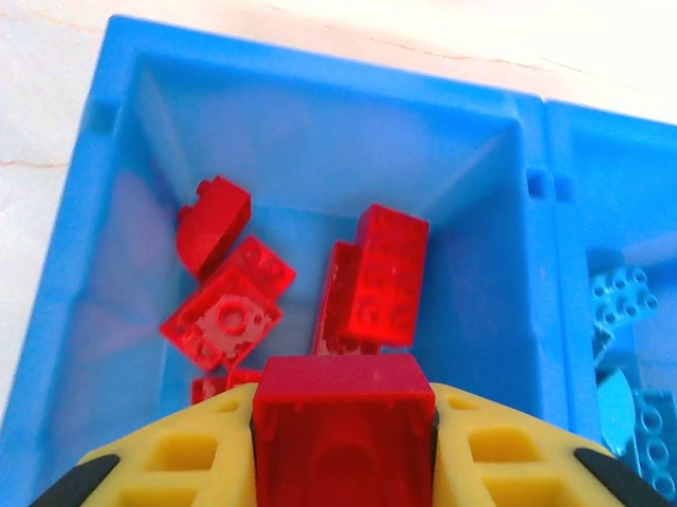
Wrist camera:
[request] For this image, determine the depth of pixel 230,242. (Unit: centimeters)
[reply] 21.4 cm
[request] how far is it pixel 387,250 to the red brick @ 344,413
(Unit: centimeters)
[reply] 13.5 cm
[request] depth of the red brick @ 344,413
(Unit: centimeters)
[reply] 7.0 cm
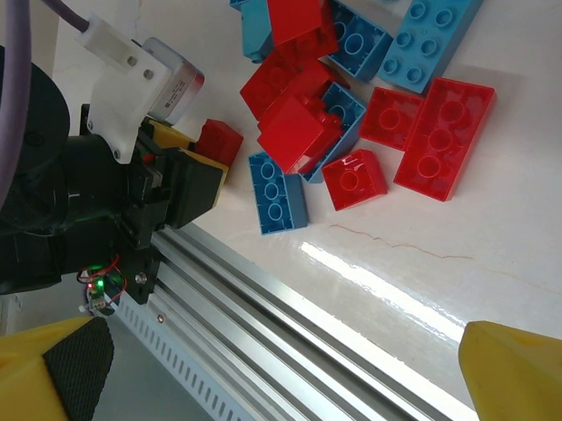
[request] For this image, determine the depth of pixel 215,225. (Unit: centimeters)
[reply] 33.9 cm
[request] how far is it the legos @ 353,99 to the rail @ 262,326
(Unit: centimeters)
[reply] 20.4 cm
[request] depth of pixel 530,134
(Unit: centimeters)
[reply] 19.3 cm
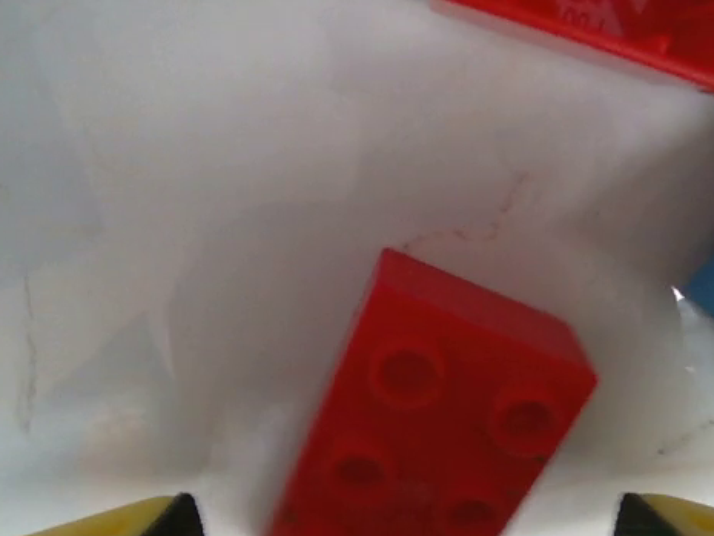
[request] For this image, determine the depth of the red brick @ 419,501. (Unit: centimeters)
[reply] 8.3 cm
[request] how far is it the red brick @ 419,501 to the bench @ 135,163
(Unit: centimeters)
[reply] 6.4 cm
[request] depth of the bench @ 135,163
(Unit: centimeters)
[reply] 9.2 cm
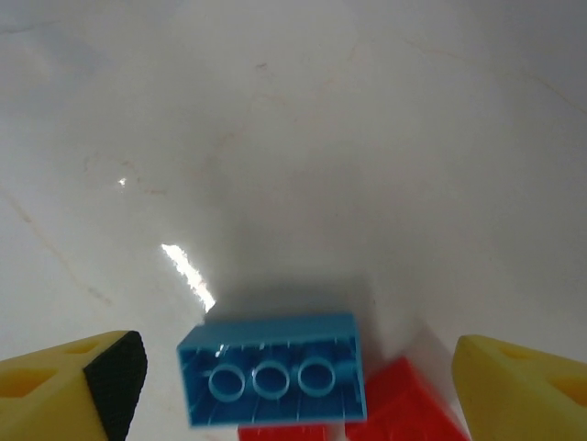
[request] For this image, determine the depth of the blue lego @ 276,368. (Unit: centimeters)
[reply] 13.0 cm
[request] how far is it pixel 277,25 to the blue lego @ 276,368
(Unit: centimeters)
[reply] 12.6 cm
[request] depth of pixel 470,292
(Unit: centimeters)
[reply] 13.8 cm
